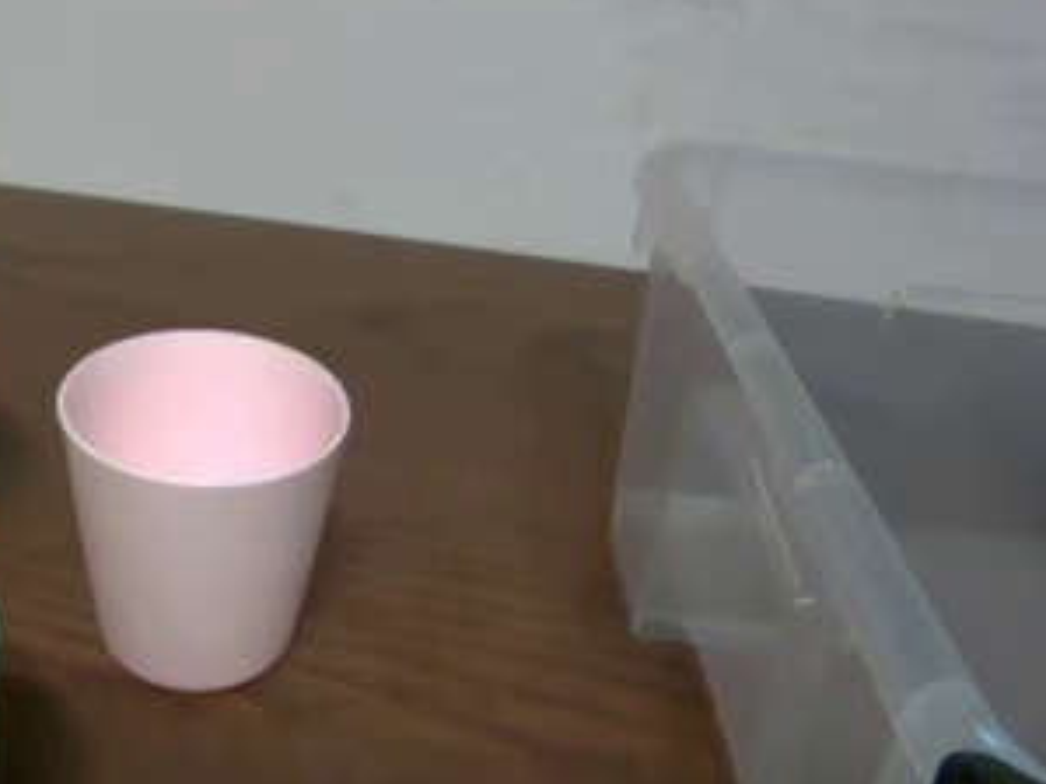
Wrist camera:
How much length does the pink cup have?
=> 103 millimeters
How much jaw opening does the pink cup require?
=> 63 millimeters
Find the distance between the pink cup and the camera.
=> 342 millimeters
